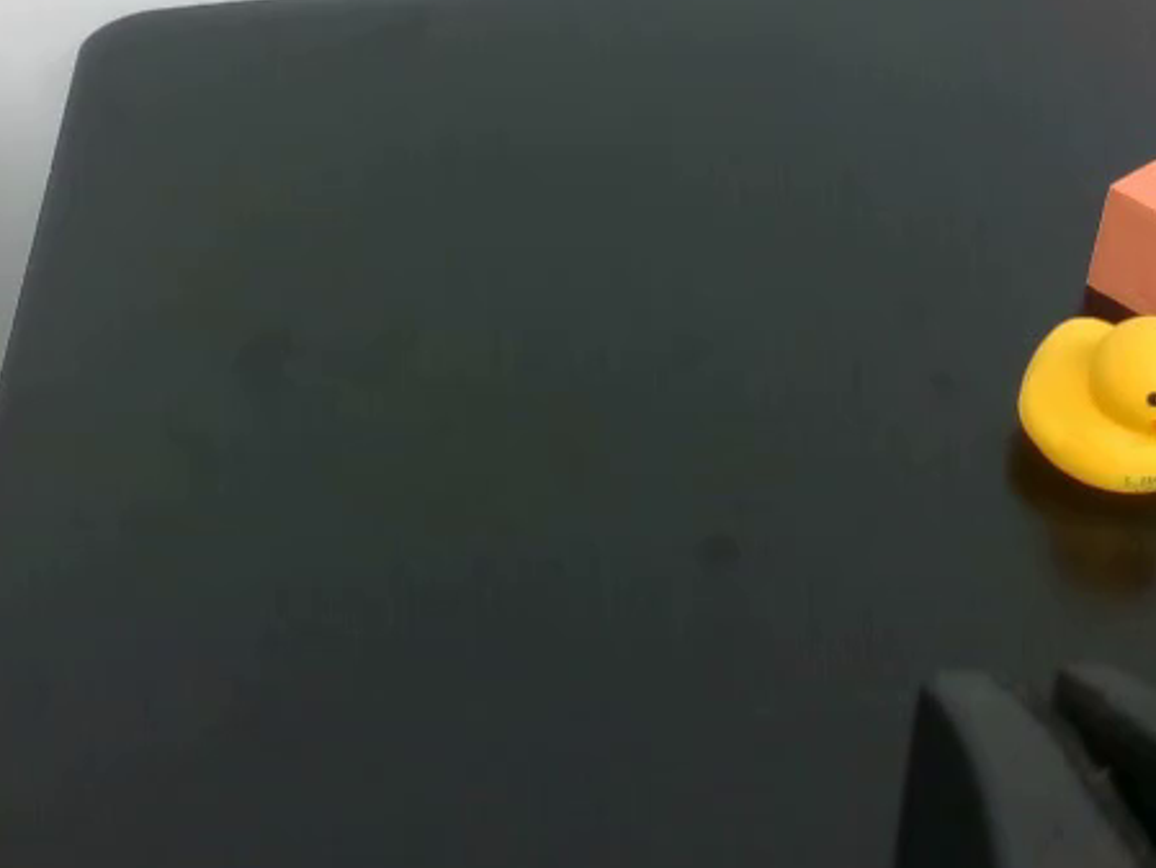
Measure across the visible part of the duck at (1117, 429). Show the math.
Real size ~ 4.3 cm
Edge pixels: (1117, 325), (1117, 490)
Size in pixels = 490 - 325 = 165 px
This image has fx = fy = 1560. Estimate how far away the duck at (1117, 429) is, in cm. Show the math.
Distance = focal length * real size / size in pixels = 1560 * 4.3 / 165 = 40.7 cm
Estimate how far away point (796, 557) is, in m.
0.409
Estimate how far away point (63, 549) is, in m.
0.424
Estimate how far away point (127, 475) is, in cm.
44.5
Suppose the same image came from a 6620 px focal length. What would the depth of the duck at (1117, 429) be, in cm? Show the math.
Distance = focal length * real size / size in pixels = 6620 * 4.3 / 165 = 172.5 cm
